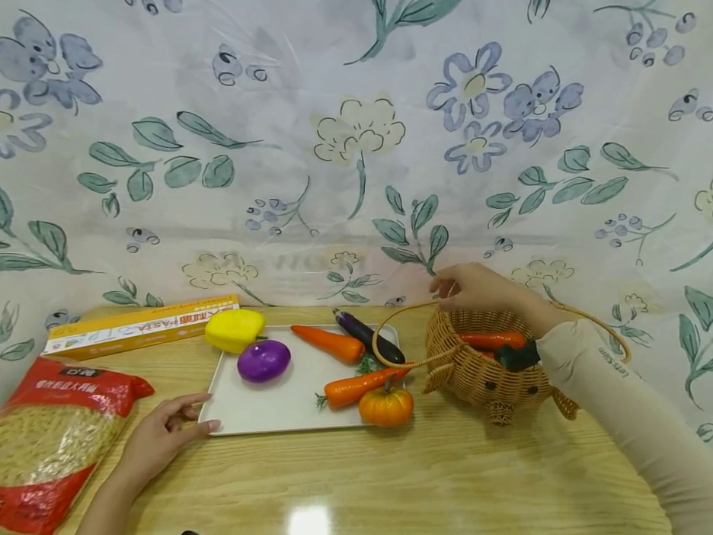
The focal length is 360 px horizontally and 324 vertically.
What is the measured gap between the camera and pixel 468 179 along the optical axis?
0.559 meters

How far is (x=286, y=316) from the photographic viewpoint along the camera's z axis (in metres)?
0.717

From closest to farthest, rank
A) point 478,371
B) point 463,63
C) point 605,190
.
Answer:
point 463,63 → point 478,371 → point 605,190

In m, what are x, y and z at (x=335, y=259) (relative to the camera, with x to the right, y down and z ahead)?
(-0.037, -0.016, 0.675)

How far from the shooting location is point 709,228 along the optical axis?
0.444 m

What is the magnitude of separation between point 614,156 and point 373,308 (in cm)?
51.3

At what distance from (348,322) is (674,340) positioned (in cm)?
54.3

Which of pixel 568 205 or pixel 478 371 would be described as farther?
pixel 568 205

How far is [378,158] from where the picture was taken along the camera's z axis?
0.539m

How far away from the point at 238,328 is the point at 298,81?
420mm

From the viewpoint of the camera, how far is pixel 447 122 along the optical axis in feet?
1.611

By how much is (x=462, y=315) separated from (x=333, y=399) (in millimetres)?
297

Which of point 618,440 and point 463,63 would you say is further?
point 463,63

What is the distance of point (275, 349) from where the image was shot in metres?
0.597

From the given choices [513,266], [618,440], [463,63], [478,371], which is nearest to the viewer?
[618,440]

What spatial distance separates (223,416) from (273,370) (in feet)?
0.307

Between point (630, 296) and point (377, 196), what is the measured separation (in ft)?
1.607

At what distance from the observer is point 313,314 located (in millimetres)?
726

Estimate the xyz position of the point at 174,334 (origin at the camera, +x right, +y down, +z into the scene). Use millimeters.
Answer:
(-313, 130, 678)

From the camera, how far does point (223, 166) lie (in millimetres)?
557

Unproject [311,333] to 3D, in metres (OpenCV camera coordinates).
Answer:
(-0.079, 0.131, 0.665)

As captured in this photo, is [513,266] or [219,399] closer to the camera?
[219,399]

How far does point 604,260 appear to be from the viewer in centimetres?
64.0
